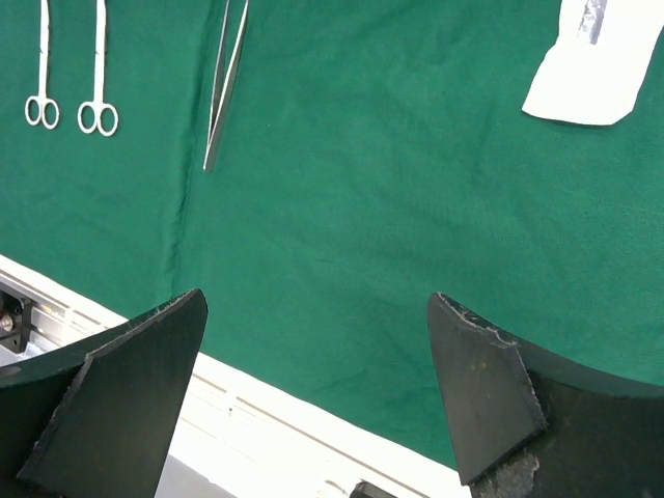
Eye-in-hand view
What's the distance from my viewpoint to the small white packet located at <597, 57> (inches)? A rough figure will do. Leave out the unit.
8
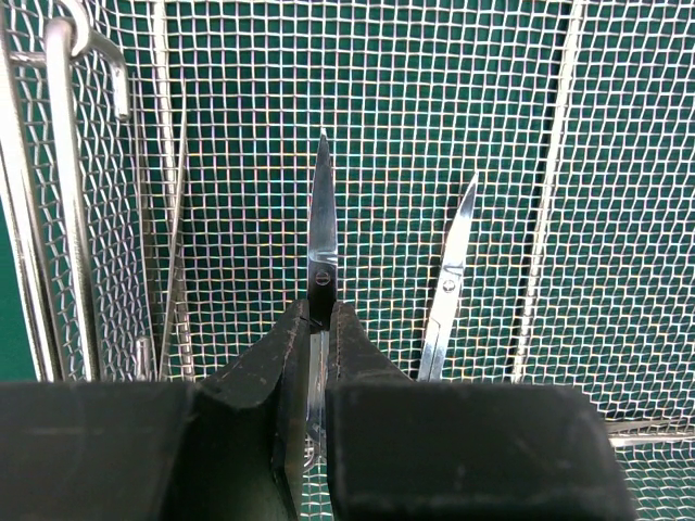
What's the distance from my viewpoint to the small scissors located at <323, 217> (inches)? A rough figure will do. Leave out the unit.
5
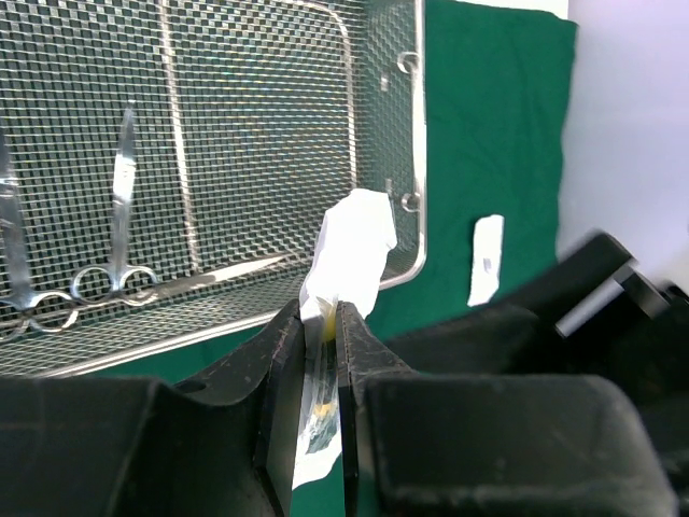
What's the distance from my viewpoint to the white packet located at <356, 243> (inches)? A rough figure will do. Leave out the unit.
6
